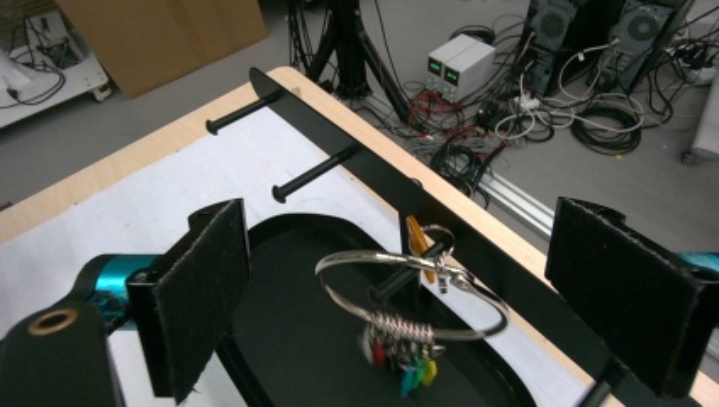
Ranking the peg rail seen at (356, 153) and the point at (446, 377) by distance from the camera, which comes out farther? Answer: point at (446, 377)
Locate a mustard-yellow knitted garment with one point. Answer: Not in this picture
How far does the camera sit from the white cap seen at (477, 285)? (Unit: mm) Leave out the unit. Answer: No white cap in this image
